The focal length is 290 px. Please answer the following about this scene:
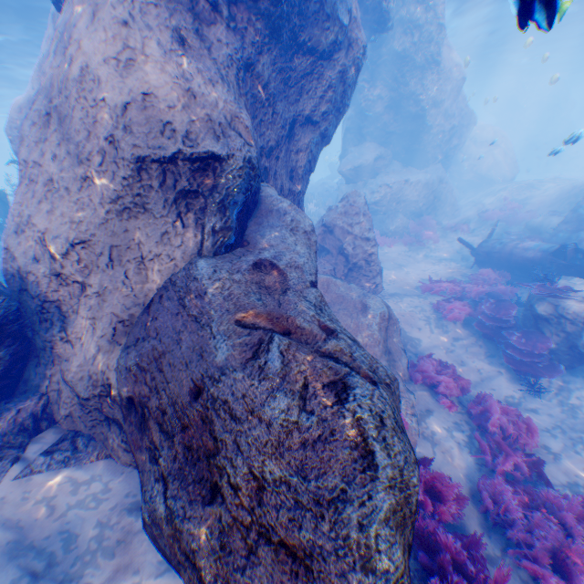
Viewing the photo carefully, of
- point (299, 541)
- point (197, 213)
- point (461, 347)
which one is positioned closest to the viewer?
point (299, 541)

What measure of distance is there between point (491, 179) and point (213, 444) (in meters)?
30.4

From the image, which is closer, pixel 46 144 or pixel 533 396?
pixel 46 144

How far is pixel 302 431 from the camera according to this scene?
2484 millimetres

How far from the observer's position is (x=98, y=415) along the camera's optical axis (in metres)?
4.32

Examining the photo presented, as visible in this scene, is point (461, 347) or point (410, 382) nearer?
point (410, 382)

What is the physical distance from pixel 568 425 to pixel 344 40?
1104cm

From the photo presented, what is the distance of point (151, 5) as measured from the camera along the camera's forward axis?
4469 mm

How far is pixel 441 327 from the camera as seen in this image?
1036 centimetres

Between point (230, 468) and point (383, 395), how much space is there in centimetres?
151

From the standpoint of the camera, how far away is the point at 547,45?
27.6 m

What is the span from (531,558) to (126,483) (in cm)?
587

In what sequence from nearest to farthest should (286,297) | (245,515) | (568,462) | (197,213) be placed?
(245,515) < (286,297) < (197,213) < (568,462)

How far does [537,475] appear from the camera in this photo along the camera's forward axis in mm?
5699

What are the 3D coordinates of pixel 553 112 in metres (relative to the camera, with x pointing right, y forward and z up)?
(36.93, 41.25, 25.33)

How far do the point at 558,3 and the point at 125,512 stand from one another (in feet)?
22.6

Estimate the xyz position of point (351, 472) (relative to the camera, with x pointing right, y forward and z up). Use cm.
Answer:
(46, 224, -138)

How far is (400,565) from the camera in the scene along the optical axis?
196 cm

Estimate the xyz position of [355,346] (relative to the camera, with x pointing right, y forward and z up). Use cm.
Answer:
(79, 363, -68)

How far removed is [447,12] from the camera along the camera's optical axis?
18875 millimetres

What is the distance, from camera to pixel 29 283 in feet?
14.6

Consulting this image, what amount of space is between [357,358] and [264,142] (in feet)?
18.2
